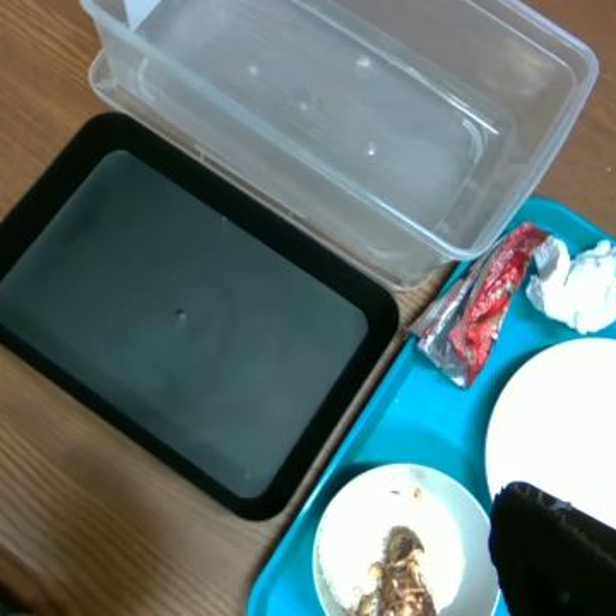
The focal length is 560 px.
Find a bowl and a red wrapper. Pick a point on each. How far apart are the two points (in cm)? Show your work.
Bowl: at (401, 495), depth ≈ 38.3 cm
Red wrapper: at (457, 327), depth ≈ 39.9 cm
Offset across the image ≈ 12.4 cm
Depth offset = 39.9 - 38.3 = 1.6 cm
Distance = √(offset across the image² + depth offset²) = √(12.4² + 1.6²) = 12.5 cm
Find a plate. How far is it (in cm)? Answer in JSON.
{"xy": [606, 433], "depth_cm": 40.9}
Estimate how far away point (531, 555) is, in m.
0.084
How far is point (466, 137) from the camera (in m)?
0.459
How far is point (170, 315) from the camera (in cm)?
41.4
